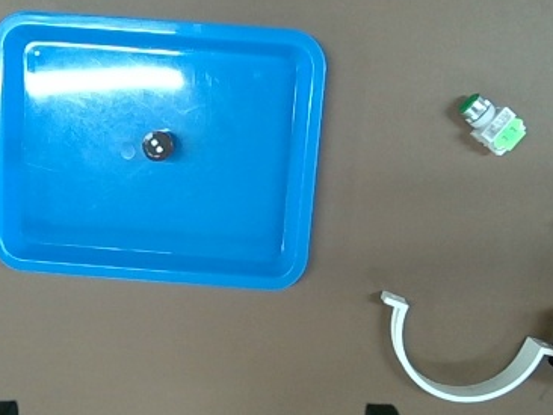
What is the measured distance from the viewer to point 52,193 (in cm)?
61.3

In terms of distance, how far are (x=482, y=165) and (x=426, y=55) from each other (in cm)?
13.1

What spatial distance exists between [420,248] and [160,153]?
296 mm

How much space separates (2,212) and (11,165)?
0.050 meters

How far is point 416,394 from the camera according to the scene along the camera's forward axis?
2.209 ft

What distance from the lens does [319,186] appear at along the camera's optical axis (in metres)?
0.630

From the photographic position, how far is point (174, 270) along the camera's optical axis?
0.605 meters

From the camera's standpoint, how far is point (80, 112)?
602 mm

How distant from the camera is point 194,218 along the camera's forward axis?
0.627 meters

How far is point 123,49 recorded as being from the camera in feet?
1.953

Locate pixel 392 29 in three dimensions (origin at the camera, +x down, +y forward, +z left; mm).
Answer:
(-182, 611, -117)

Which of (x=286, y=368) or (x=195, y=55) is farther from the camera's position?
(x=286, y=368)

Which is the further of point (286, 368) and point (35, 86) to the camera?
point (286, 368)

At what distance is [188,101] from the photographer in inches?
23.93

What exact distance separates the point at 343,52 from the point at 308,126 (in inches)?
3.44

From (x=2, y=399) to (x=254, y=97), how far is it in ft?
1.462

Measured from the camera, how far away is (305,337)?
65.5cm

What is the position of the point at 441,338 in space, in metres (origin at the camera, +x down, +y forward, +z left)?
(0.146, 0.665, -0.183)

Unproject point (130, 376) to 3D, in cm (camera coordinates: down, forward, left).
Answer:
(19.2, 64.9, 16.6)

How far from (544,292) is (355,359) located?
0.719 feet

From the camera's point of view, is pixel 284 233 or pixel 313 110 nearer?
pixel 313 110
